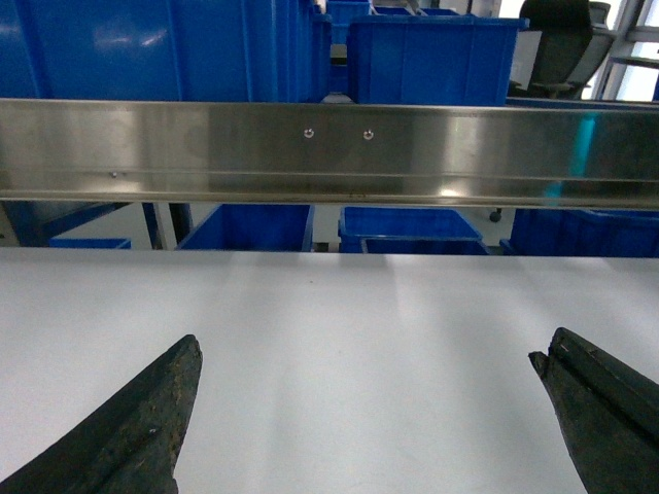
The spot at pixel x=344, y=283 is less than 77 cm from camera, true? Yes
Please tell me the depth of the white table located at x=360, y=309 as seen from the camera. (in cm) 42.9 cm
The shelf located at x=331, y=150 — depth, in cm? 40.8 cm
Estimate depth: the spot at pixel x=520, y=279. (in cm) 48.7 cm
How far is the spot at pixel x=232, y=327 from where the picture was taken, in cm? 40.1 cm
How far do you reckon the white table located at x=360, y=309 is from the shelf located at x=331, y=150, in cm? 16.2 cm
